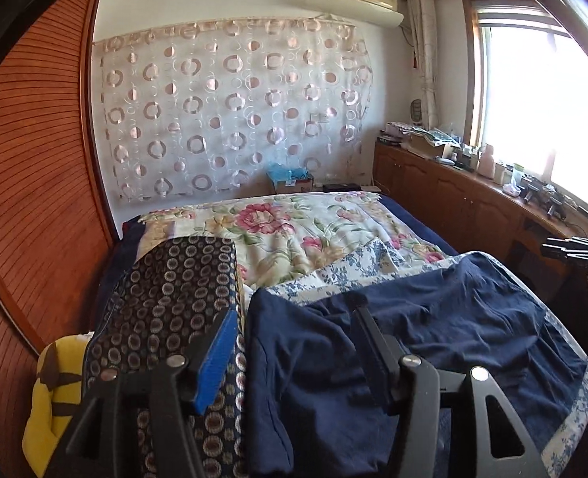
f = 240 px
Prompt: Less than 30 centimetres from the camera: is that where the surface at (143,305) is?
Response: yes

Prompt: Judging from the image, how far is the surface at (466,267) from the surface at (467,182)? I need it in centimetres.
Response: about 124 centimetres

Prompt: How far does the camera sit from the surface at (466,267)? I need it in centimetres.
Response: about 36 centimetres

